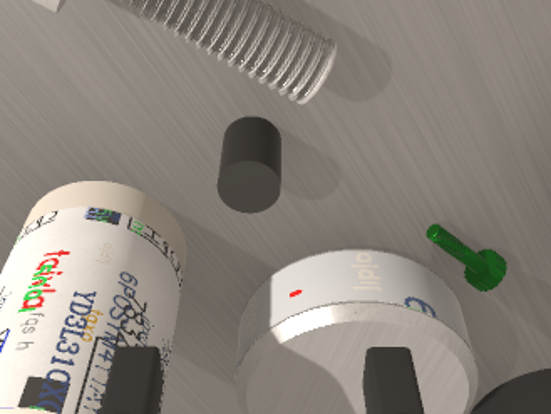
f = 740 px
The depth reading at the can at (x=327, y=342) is 239 mm.
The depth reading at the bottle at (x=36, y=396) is 173 mm.
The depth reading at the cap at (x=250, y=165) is 209 mm.
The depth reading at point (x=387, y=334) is 237 mm.
